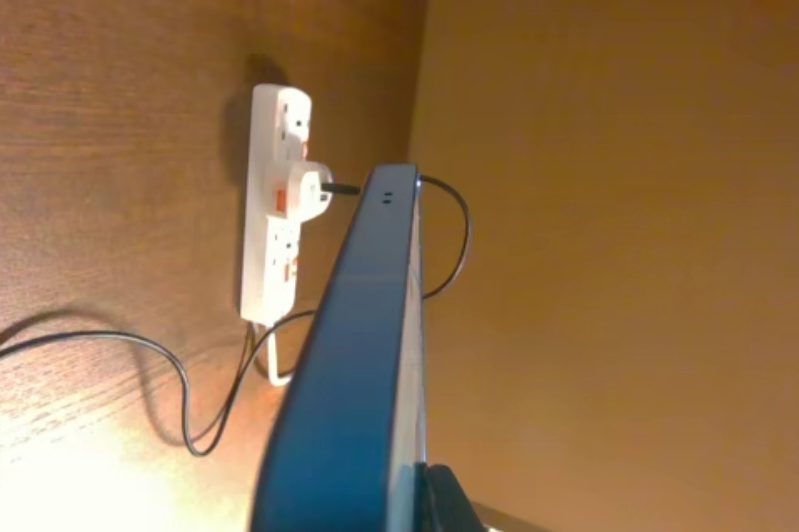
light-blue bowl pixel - Not found
